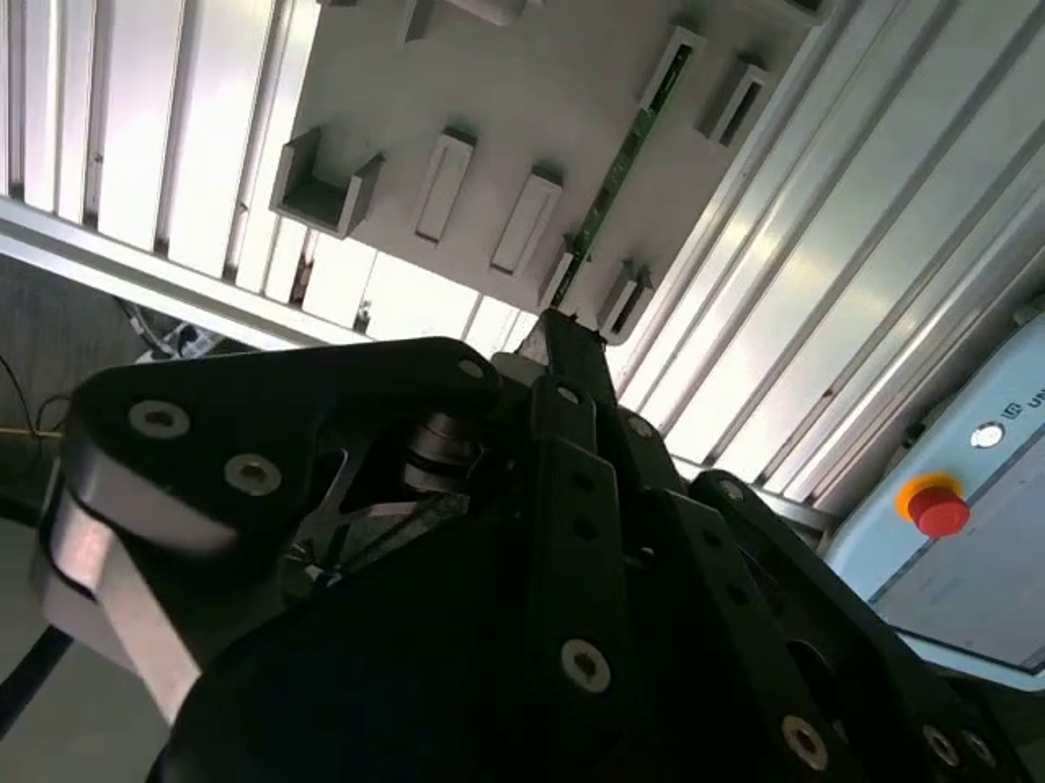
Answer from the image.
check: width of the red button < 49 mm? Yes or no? Yes.
